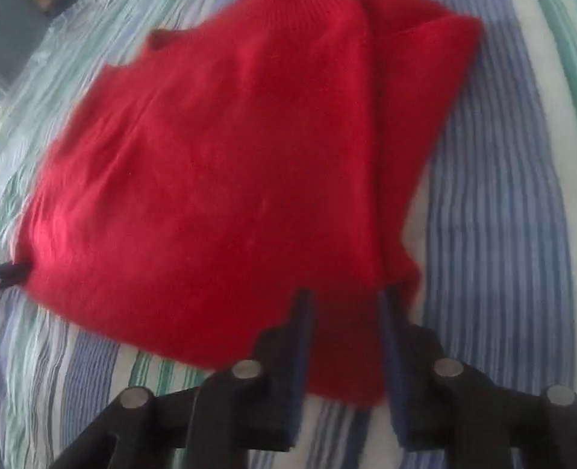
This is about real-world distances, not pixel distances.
What's the as-the-crow-flies distance from the spot at pixel (400, 157) to the spot at pixel (111, 257)? 0.156 m
How far into the scene is the spot at pixel (111, 257), counting from the camera? 0.187 m
Give me the range from the camera to the spot at pixel (159, 337). 0.152 m
How much deeper does the spot at pixel (103, 273) sit in the image than the spot at pixel (473, 278)? 0.084 m
Please tell me the depth of the spot at pixel (400, 157) as seen from the camera. 0.126 m
Camera-to-spot at pixel (243, 330) range? 0.133 m
